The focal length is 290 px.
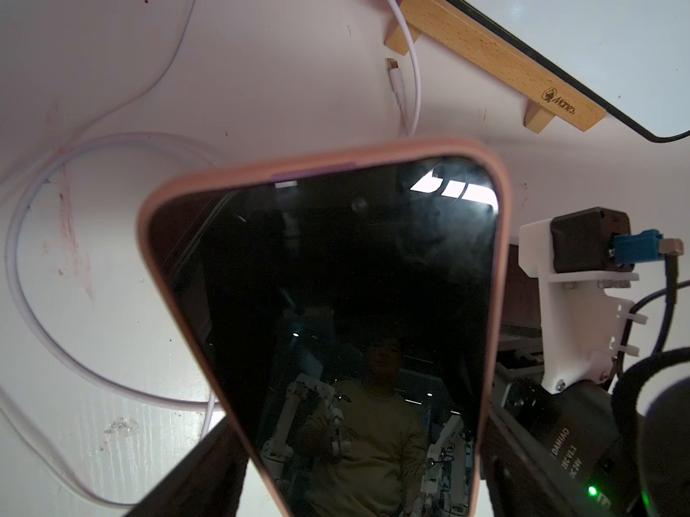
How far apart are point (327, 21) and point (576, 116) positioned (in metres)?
0.21

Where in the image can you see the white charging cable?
(13, 269)

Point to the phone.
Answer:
(325, 277)

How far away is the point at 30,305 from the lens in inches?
7.45

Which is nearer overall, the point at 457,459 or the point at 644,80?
the point at 457,459

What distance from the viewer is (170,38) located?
199 millimetres

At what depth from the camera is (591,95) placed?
0.22m

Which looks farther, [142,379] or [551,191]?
[551,191]

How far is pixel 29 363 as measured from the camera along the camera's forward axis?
19.0 centimetres

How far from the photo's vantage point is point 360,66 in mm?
230

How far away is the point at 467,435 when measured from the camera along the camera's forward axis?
0.08m

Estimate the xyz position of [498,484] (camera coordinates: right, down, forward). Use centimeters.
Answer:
(4.3, 5.9, 7.9)

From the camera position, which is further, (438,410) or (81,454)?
(81,454)

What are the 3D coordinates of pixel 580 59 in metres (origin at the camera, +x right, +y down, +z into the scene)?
(0.181, -0.143, 0.208)

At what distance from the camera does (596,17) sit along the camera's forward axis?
0.19 meters

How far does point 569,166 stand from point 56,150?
429mm

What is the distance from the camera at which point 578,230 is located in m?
0.15

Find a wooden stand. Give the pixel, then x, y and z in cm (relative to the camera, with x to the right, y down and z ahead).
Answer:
[491, 59], at (10.7, -13.6, 20.2)

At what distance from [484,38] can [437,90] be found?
0.190 feet

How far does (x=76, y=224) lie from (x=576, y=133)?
1.446 feet
